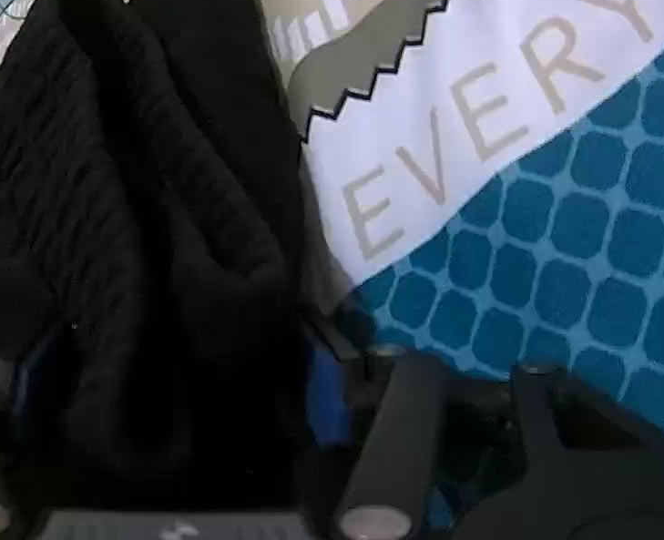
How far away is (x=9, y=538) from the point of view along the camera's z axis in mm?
54

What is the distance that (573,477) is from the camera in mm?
67

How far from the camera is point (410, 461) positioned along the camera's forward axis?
73 millimetres

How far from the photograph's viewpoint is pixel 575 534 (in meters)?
0.060

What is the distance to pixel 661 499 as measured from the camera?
6.4cm

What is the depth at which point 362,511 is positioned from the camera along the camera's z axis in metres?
0.065
